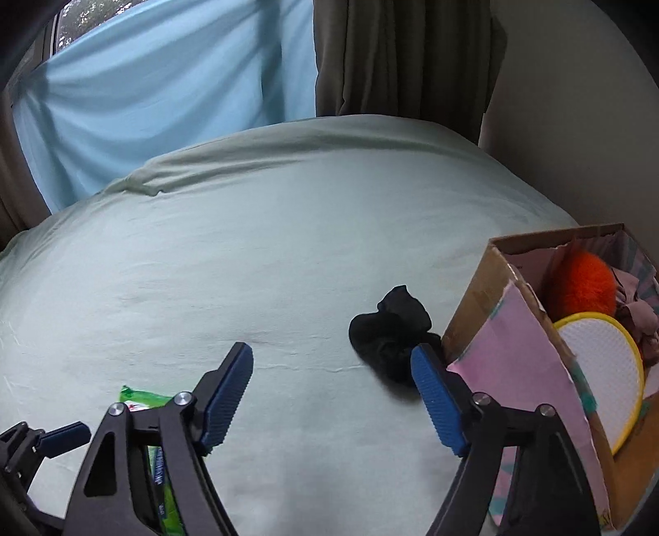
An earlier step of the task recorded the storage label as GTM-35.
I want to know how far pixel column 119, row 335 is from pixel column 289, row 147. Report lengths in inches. About 15.8 inches
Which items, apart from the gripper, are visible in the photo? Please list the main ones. Box with contents, black cloth item, green packet, curtains, pale sheet
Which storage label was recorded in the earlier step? GTM-35
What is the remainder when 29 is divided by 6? The remainder is 5.
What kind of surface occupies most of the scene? It is a broad surface covered with a pale fabric sheet, possibly a bed.
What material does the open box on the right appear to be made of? Cardboard
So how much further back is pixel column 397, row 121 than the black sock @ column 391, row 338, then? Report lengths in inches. About 12.9 inches
